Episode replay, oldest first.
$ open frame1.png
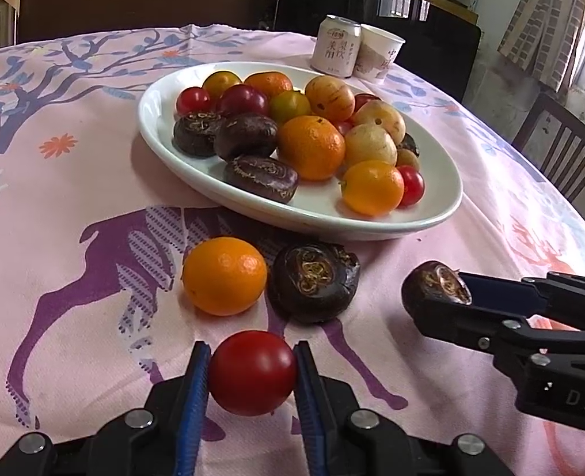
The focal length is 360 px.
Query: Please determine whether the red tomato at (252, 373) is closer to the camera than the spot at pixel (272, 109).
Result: yes
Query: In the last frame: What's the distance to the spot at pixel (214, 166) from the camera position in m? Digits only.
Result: 0.228
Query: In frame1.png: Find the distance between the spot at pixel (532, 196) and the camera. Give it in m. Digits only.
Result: 0.365
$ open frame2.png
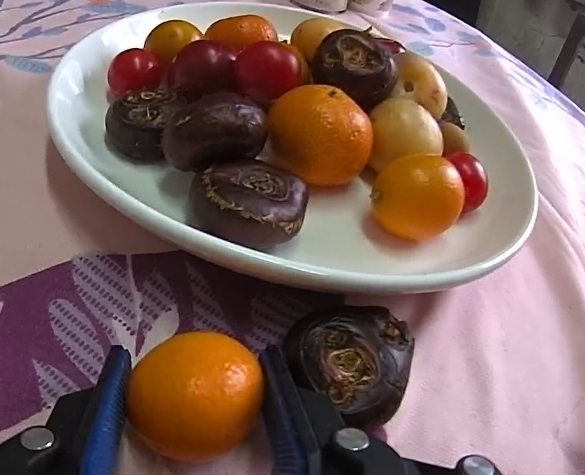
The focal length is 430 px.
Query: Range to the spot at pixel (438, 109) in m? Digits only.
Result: 0.209
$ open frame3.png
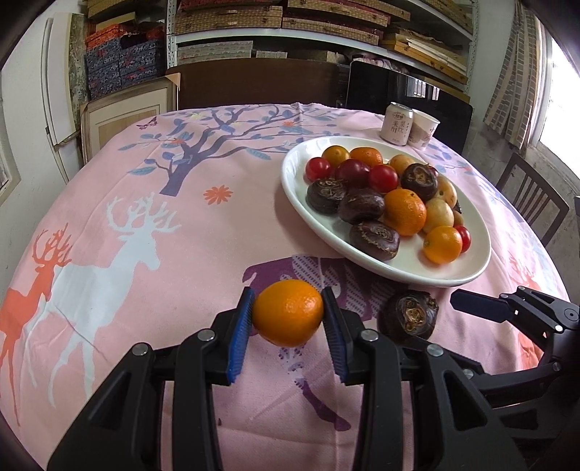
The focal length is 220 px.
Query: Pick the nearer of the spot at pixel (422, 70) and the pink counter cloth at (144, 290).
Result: pink counter cloth at (144, 290)
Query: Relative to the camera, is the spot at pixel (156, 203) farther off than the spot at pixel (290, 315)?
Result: yes
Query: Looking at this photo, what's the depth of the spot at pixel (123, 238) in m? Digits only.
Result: 0.171
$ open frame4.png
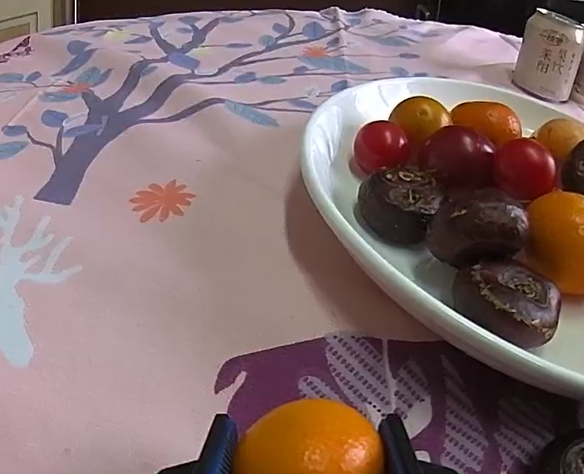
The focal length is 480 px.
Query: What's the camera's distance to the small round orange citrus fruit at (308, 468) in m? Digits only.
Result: 0.091
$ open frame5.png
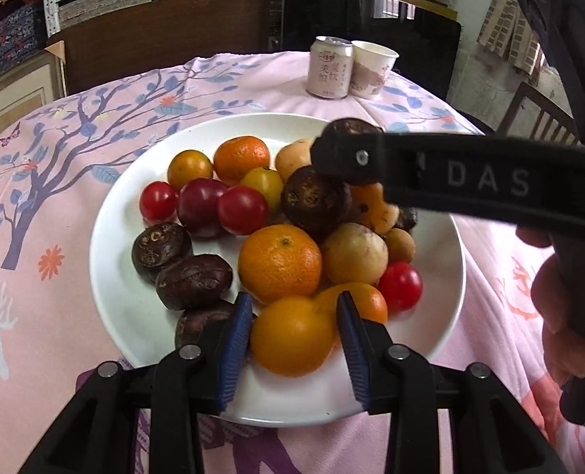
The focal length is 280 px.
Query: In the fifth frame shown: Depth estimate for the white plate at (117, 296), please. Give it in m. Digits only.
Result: 0.134
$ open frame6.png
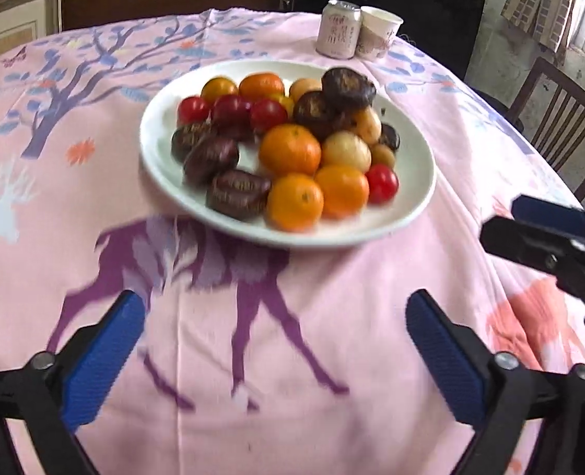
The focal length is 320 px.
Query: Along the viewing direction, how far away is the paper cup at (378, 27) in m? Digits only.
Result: 0.413
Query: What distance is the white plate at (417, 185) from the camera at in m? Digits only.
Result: 0.247
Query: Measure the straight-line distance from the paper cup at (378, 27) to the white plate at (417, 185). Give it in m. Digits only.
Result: 0.332
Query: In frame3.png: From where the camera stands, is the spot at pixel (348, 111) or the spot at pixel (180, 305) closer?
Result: spot at pixel (180, 305)
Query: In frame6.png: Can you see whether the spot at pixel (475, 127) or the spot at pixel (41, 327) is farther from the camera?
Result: spot at pixel (475, 127)
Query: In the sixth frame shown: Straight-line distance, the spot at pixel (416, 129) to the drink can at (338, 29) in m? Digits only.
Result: 0.250
